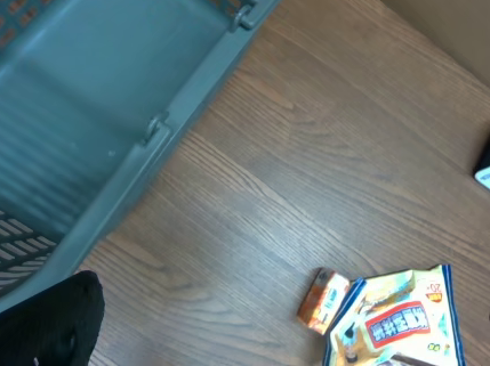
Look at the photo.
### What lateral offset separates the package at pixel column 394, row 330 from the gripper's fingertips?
Right 13.4cm

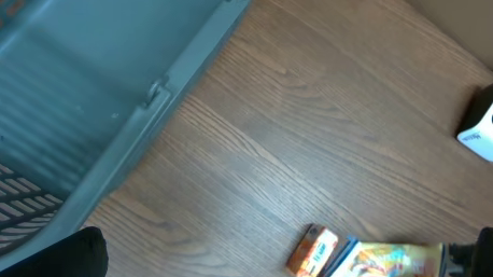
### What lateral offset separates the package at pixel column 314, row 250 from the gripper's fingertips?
Right 4.2cm

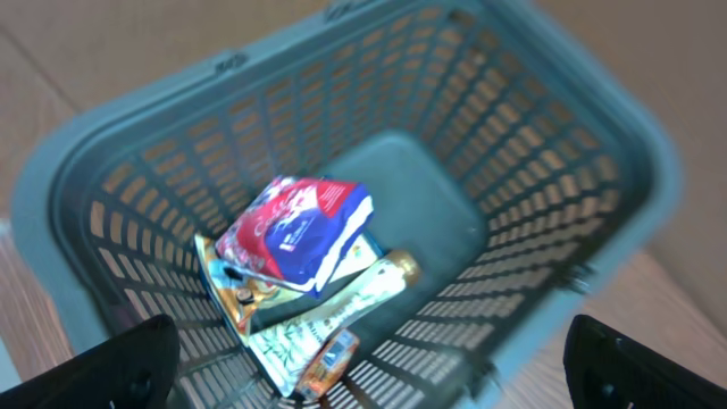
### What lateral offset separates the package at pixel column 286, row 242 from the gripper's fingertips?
Left 7.8cm

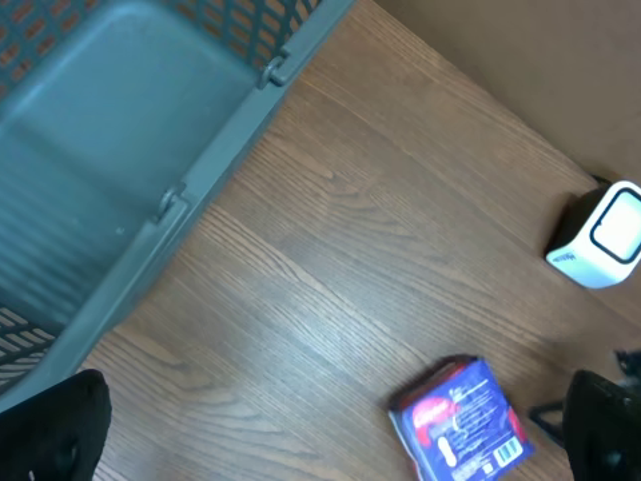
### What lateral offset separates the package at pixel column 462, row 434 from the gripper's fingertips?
Right 14.6cm

